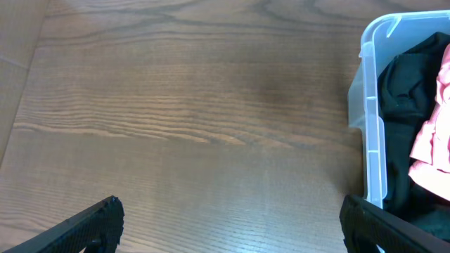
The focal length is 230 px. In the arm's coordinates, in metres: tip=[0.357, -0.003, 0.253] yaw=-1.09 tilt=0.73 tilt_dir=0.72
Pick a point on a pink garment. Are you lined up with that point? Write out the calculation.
Pink garment: pixel (430, 169)
Going straight down, the gripper lands at: (262, 191)
Gap right in the picture ≈ 0.175 m
Gap up in the picture ≈ 0.026 m
Picture right, in the arm's axes = (cos(yaw), sin(yaw)) = (cos(-1.09), sin(-1.09)) = (0.462, -0.887)
Picture up, in the arm's axes = (-sin(yaw), cos(yaw)) = (0.887, 0.462)
Move = gap right × picture right + gap up × picture up = 0.175 × (0.462, -0.887) + 0.026 × (0.887, 0.462) = (0.104, -0.143) m
Target = tip + move = (0.357, -0.003) + (0.104, -0.143) = (0.461, -0.146) m
Length of the move = √(0.104² + (-0.143)²) = 0.177 m
Lined up (within 0.02 m)? 0.177 ≥ 0.02, so no
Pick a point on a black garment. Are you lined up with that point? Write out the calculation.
Black garment: pixel (406, 78)
Going straight down, the gripper lands at: (262, 191)
Gap right in the picture ≈ 0.169 m
Gap up in the picture ≈ 0.125 m
Picture right, in the arm's axes = (cos(yaw), sin(yaw)) = (cos(-1.09), sin(-1.09)) = (0.462, -0.887)
Picture up, in the arm's axes = (-sin(yaw), cos(yaw)) = (0.887, 0.462)
Move = gap right × picture right + gap up × picture up = 0.169 × (0.462, -0.887) + 0.125 × (0.887, 0.462) = (0.189, -0.092) m
Target = tip + move = (0.357, -0.003) + (0.189, -0.092) = (0.546, -0.095) m
Length of the move = √(0.189² + (-0.092)²) = 0.210 m
Lined up (within 0.02 m)? 0.210 ≥ 0.02, so no
